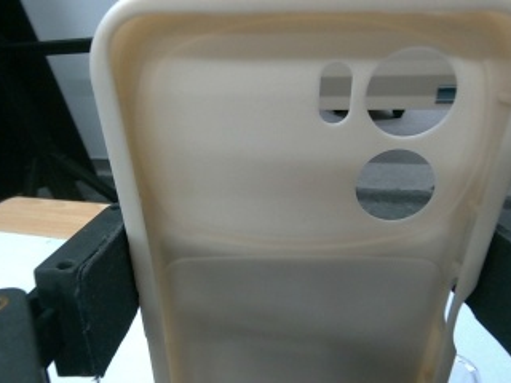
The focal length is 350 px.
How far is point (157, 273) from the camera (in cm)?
7.7
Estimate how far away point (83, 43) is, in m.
1.075
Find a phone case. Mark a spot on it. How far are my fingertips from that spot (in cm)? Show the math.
Where the fingertips would meet: at (293, 211), depth ~ 11.2 cm
Phone case: at (312, 222), depth ~ 7.4 cm
Ahead = object depth - fingertip depth = 7.4 - 11.2 = -3.8 cm
Right of the fingertips ~ 0.1 cm
Down from the fingertips ~ 0.0 cm
Straight-line distance = sqrt(ahead**2 + right**2 + down**2) = sqrt((-3.8)**2 + 0.1**2 + 0.0**2) = 3.8 cm
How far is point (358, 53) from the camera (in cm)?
6.0
